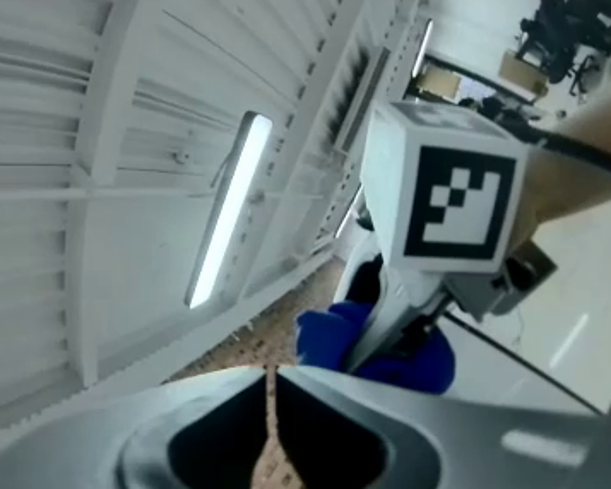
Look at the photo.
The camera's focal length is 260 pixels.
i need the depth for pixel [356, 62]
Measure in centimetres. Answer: About 239 centimetres from the camera.
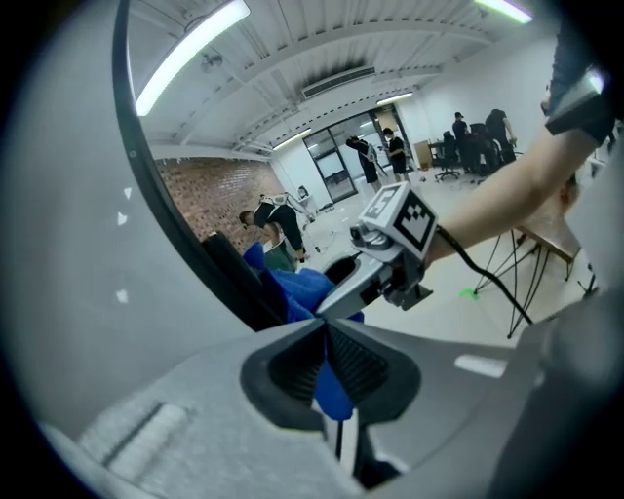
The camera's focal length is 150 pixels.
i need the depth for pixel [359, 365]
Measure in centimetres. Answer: About 7 centimetres from the camera.
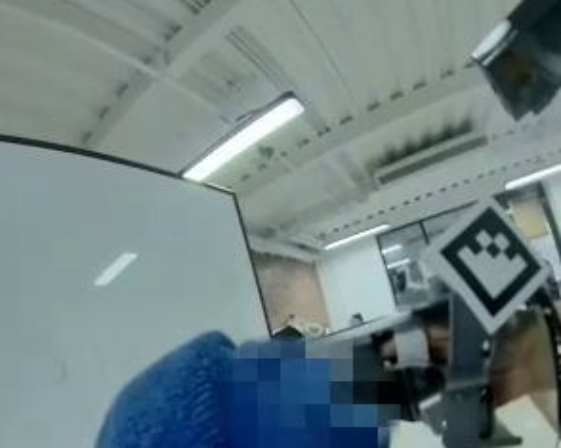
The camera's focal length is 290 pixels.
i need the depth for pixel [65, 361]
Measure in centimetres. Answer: About 37 centimetres from the camera.
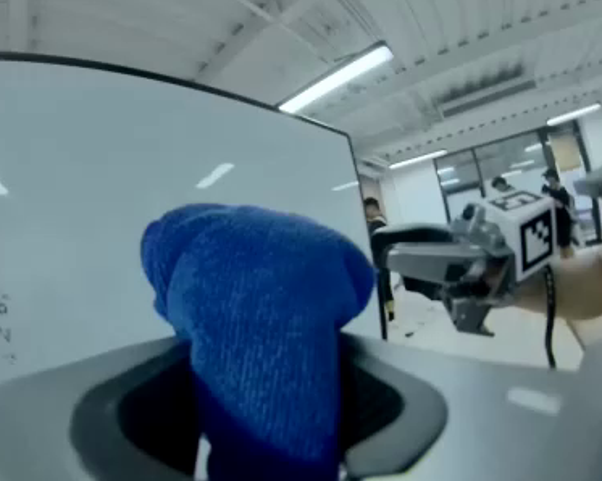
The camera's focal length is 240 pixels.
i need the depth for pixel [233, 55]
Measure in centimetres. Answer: About 136 centimetres from the camera.
